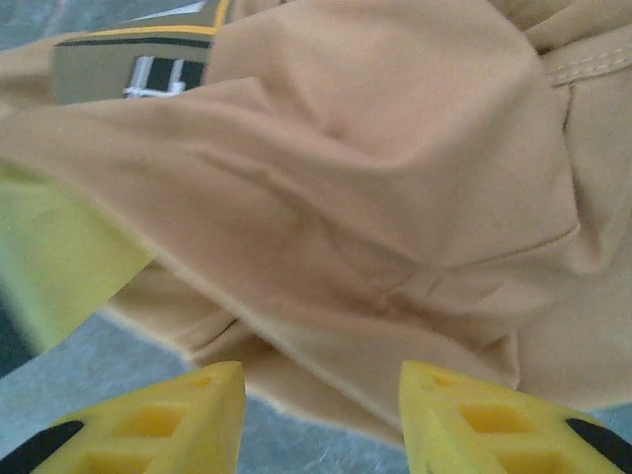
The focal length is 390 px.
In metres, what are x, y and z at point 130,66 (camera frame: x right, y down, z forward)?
(-0.078, -0.069, 0.157)

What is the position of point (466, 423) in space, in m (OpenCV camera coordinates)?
(0.024, 0.032, 0.064)

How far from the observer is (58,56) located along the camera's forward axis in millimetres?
169

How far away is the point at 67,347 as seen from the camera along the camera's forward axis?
29.4 cm

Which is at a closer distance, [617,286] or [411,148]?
[411,148]

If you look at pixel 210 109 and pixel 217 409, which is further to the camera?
pixel 210 109

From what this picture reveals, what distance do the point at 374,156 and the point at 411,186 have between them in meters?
0.014

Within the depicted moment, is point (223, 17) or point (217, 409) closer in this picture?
point (217, 409)

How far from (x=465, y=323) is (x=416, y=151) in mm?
65

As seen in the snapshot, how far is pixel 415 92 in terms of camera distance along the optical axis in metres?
0.111

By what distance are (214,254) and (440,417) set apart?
0.068 metres

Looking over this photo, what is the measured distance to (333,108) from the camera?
11.5cm

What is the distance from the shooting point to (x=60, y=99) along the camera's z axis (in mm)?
171

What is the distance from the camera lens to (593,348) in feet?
0.455

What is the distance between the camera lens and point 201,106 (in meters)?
0.107

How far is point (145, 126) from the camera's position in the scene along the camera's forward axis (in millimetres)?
104

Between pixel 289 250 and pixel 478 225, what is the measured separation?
5.8cm

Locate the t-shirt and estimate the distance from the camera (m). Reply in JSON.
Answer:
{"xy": [375, 178], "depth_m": 0.109}
